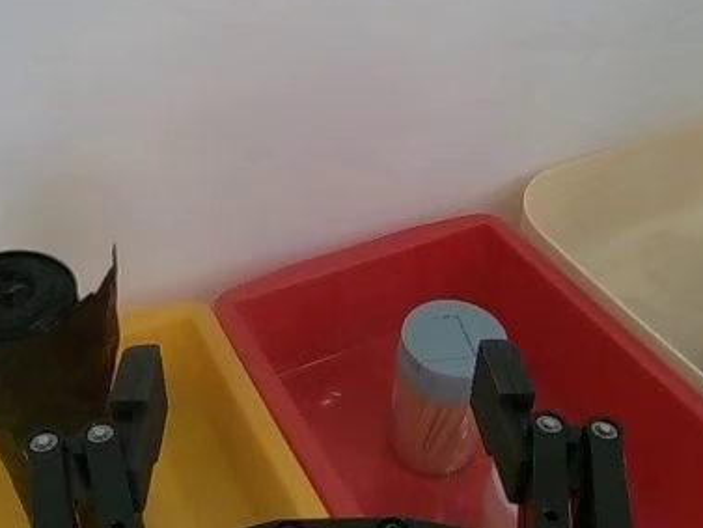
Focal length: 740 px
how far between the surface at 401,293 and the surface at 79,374 Measured in 3D, the distance from the surface at 401,293 to the surface at 79,374 is 23.3 cm.
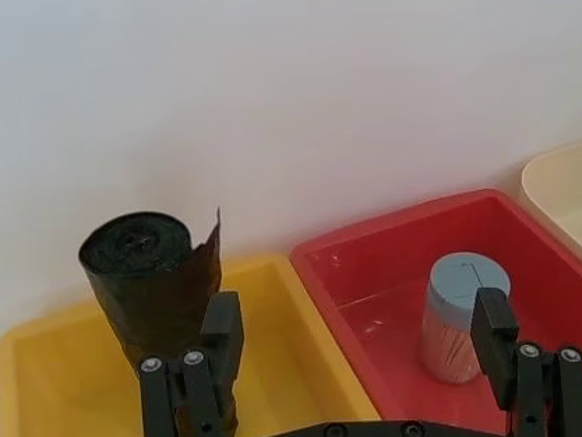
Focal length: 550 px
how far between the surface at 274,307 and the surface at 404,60 Measured in 3D, the distance from the surface at 274,307 to the surface at 404,60 is 19.0 cm.
